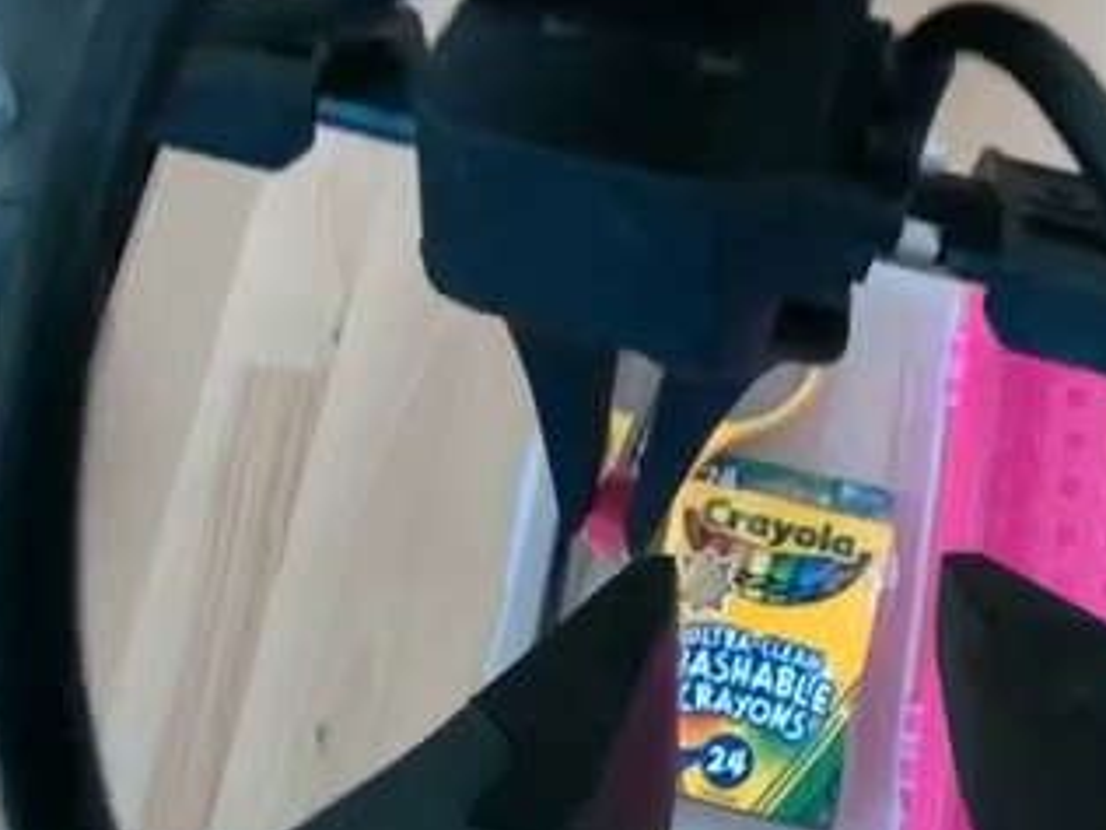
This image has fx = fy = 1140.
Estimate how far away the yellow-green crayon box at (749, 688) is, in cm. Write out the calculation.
Actual span ≈ 11.8 cm
Edge pixels: (724, 806), (796, 470)
Apparent span = √((796 − 724)² + (806 − 470)²) = 344 px
Distance from the camera = focal length × actual span / apparent span = 1140 × 11.8 / 344 = 39.1 cm
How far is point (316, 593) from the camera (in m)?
0.40
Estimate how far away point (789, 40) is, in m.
0.14
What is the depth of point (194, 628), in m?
0.40
